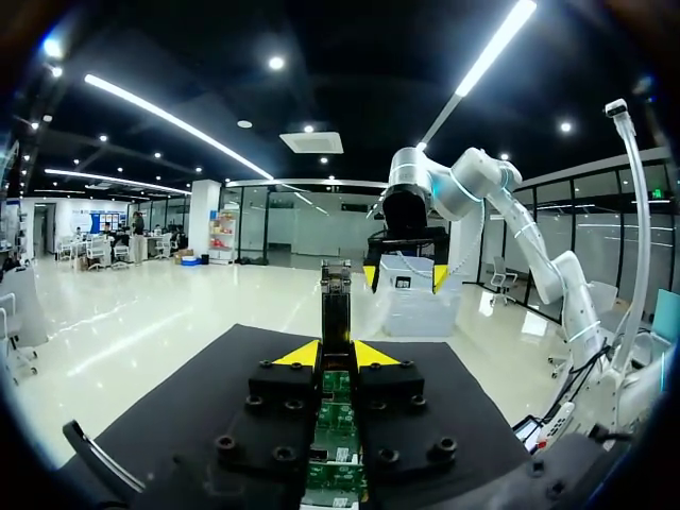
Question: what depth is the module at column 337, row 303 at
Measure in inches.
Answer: about 4.7 inches

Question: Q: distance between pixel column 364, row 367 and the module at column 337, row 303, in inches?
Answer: about 1.6 inches

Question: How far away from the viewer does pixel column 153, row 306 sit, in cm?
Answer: about 221.0 centimeters

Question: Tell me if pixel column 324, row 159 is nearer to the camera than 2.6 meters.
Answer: nope

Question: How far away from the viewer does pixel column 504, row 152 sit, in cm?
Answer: about 276.1 centimeters

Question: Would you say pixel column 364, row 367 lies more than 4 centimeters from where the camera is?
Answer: yep

